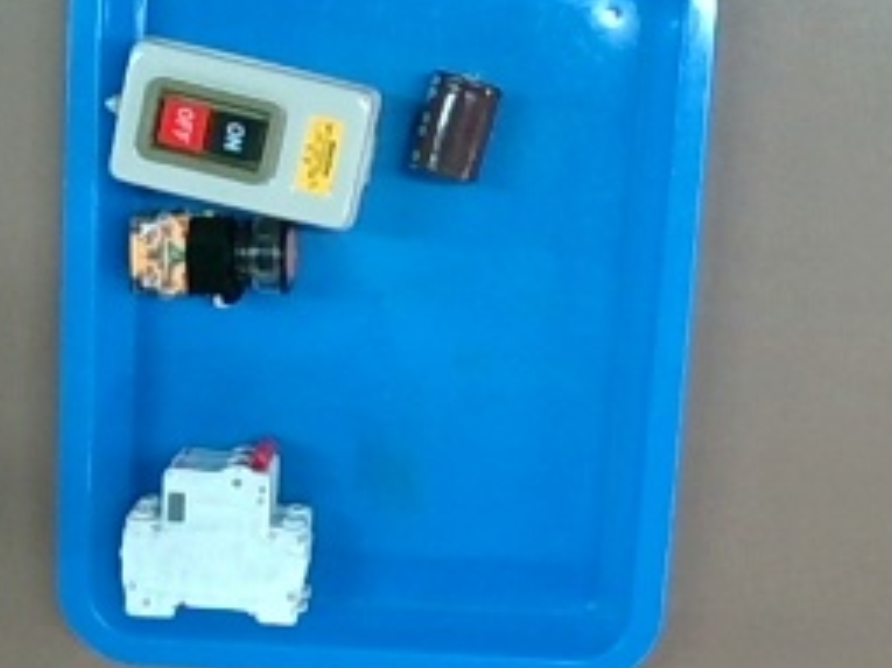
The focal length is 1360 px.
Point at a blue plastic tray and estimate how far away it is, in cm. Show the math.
Position in the image: (463, 375)
Endpoints: (65, 269), (690, 305)
Size in the image = √((690 - 65)² + (305 - 269)²) = 626 px
True size ≈ 26.2 cm
Distance = focal length × true size / size in the image = 1360 × 26.2 / 626 = 56.9 cm
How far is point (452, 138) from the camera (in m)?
0.561
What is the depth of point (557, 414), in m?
0.607
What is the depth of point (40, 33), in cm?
57.6
